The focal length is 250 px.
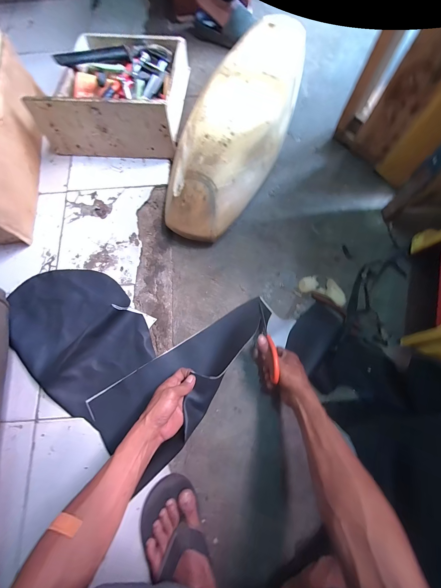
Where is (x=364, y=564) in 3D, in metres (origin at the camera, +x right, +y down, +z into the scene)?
(0.159, 0.300, 0.278)

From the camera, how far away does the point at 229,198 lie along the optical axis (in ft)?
1.990

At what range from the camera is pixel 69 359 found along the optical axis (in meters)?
0.545

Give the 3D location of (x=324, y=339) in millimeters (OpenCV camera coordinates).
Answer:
(233, 102, 561)

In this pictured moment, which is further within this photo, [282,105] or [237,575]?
[282,105]

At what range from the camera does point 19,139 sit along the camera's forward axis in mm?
642

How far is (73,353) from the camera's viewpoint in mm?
547

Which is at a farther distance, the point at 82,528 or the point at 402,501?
the point at 402,501

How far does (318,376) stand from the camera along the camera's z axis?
53.8 centimetres

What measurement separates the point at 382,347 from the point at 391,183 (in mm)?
449

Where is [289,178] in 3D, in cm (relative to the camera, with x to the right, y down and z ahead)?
(19.7, -32.9, 71.2)

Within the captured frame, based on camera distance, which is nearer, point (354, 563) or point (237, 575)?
point (354, 563)

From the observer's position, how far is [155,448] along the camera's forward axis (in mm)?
437

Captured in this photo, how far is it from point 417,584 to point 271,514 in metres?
0.293

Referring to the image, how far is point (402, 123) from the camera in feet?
1.930

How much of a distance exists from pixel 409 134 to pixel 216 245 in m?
0.523

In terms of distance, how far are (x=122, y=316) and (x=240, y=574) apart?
21.54 inches

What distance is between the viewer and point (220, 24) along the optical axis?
2.787ft

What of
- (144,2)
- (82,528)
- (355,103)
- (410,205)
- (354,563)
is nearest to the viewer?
(354,563)

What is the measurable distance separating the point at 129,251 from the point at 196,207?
0.700ft

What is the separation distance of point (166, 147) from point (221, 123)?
0.572ft

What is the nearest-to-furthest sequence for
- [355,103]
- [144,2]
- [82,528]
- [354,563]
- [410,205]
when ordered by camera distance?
[354,563]
[82,528]
[410,205]
[355,103]
[144,2]

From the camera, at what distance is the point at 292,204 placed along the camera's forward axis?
0.672 meters
